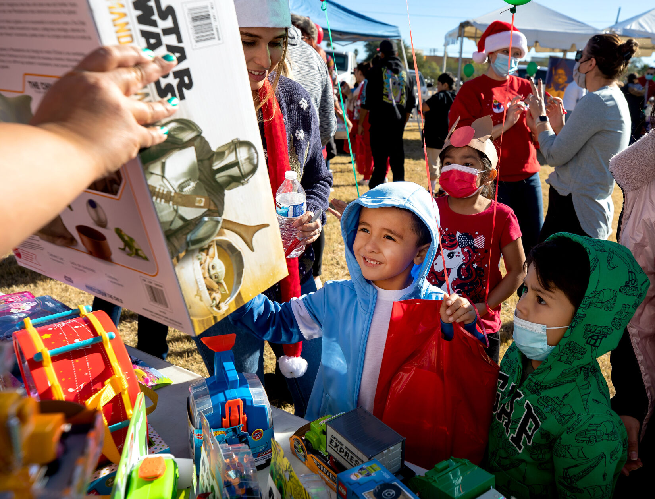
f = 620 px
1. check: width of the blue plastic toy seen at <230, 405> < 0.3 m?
Yes
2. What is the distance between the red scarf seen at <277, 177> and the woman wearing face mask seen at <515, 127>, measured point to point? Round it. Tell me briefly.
Around 1.5 m.
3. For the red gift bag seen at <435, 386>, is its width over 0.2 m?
Yes
